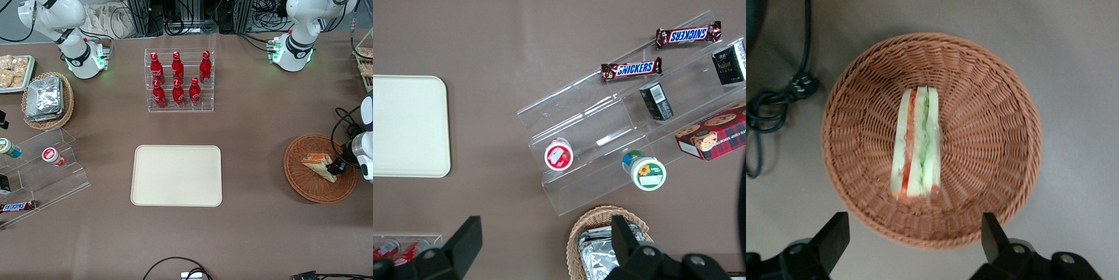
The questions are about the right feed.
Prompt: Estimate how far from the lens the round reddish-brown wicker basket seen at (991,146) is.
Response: approx. 33 centimetres

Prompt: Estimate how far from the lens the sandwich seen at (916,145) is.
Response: approx. 29 centimetres

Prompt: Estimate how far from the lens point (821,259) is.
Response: approx. 11 centimetres

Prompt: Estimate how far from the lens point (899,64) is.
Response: approx. 31 centimetres

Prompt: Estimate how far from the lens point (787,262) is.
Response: approx. 9 centimetres

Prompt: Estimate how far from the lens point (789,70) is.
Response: approx. 35 centimetres

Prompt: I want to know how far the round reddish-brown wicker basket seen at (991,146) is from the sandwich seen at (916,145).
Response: approx. 11 centimetres

